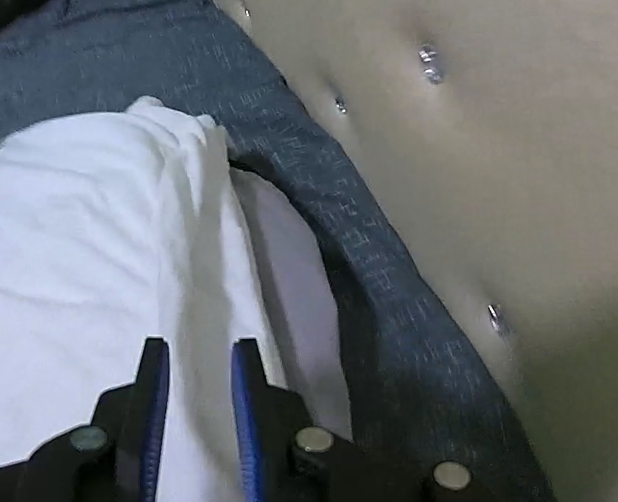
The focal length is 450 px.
Euclidean distance the spot at 303,225 to the white garment seen at 53,285 - 14 centimeters
measured depth of the white garment seen at 53,285 - 19 centimeters
the spot at 213,111 depth - 37 centimeters
